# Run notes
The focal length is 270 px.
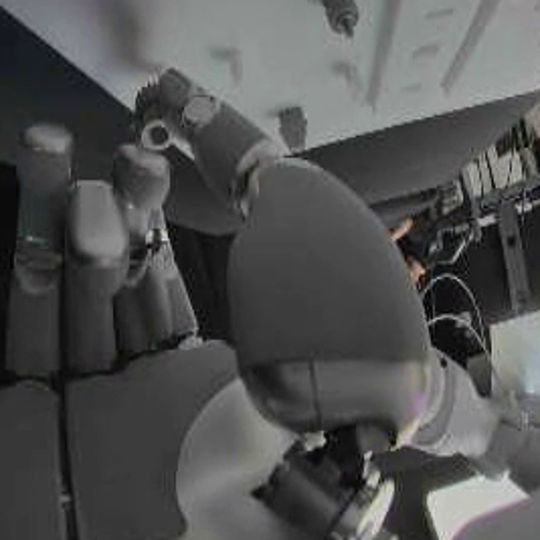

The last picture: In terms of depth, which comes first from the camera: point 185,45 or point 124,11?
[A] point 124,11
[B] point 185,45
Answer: [A] point 124,11
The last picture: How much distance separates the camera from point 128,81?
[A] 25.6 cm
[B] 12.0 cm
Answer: [B] 12.0 cm
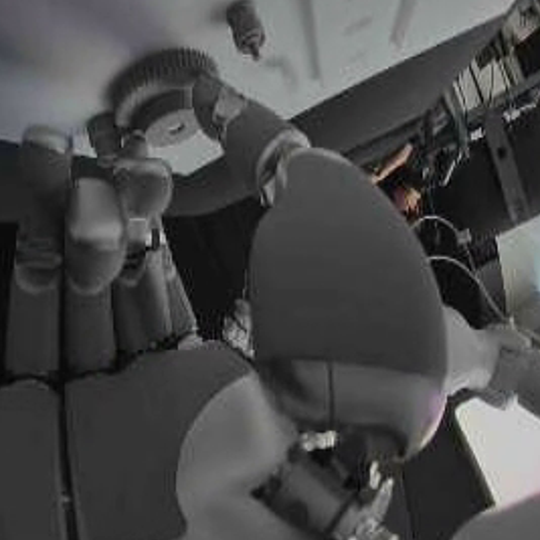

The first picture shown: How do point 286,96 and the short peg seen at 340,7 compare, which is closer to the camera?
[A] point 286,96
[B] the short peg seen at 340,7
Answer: [B] the short peg seen at 340,7
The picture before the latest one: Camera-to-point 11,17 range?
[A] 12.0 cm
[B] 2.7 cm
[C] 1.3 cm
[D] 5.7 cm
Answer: [D] 5.7 cm
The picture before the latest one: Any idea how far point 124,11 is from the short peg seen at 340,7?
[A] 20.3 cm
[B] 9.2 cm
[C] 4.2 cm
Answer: [B] 9.2 cm
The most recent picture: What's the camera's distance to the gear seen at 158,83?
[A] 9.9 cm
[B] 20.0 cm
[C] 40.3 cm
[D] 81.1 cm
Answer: [A] 9.9 cm
